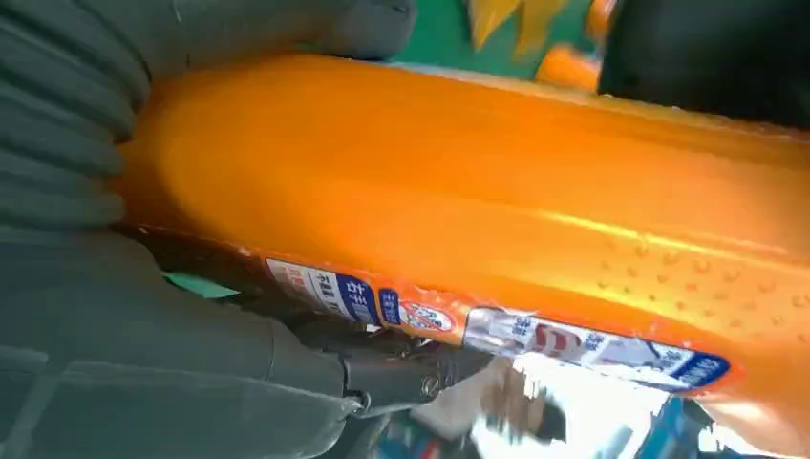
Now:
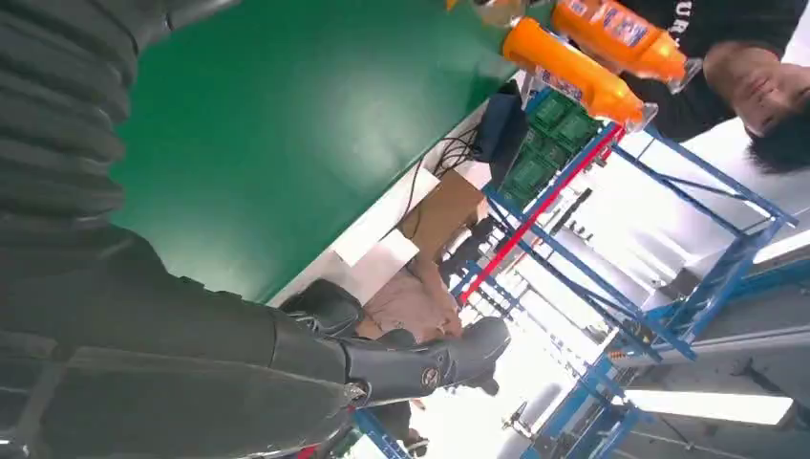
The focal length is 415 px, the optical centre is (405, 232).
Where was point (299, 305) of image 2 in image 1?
hidden
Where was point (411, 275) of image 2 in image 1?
hidden
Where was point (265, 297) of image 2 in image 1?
hidden
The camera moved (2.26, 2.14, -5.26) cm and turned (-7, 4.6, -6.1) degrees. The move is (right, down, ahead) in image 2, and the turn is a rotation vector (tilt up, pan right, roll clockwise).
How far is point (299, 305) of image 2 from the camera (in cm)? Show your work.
Same point in image 1: hidden, so can't triangulate
Depth ~ 89.0 cm
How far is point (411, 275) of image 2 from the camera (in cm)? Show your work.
Same point in image 1: hidden, so can't triangulate
Depth ~ 174.7 cm
